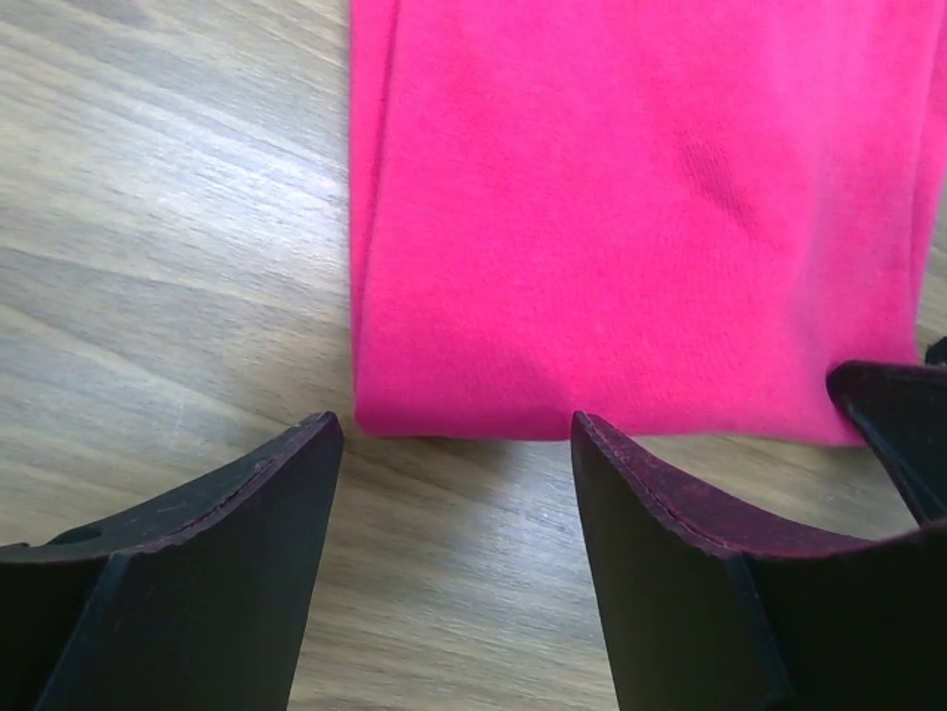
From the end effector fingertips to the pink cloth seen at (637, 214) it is 8 cm.
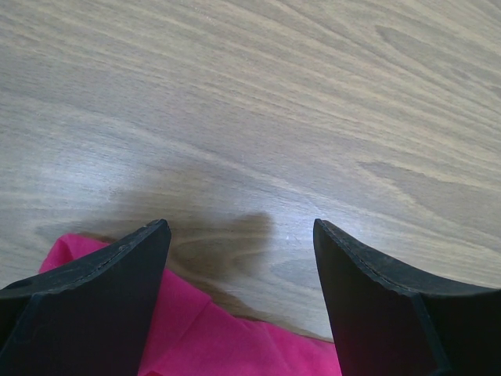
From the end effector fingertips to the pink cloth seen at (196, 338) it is 6 cm.
